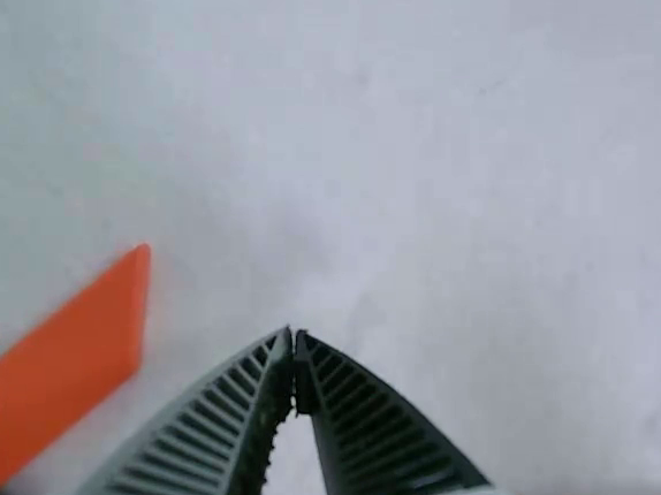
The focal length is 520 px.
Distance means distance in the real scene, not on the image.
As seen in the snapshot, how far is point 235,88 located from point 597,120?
4.28 inches

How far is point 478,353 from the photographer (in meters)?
0.154

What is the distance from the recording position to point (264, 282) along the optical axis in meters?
0.147

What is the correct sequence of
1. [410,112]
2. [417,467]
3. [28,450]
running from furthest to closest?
[410,112] → [28,450] → [417,467]

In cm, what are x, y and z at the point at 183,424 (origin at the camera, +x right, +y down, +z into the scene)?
(-2.6, 3.1, 9.2)

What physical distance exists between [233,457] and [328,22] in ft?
0.395

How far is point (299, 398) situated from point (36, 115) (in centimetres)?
10.4

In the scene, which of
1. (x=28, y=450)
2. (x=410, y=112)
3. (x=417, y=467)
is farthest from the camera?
(x=410, y=112)

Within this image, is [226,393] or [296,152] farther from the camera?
[296,152]

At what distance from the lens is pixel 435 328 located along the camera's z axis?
152mm

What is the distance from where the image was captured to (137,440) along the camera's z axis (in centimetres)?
8.8

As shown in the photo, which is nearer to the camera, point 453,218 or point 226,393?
point 226,393

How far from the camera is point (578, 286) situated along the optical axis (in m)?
0.158

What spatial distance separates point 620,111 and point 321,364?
0.123m

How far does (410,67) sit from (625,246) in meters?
0.085

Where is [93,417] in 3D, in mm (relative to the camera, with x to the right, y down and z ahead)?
(-64, 46, 140)

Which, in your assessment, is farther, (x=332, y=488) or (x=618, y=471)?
(x=618, y=471)

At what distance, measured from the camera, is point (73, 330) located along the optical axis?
0.132 metres

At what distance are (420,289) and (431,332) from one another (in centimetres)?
1.3

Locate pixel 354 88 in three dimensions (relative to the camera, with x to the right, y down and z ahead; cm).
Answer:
(0.7, -4.6, 15.2)

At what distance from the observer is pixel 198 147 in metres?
0.146

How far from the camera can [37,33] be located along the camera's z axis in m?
0.142

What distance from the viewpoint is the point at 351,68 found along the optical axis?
152 millimetres
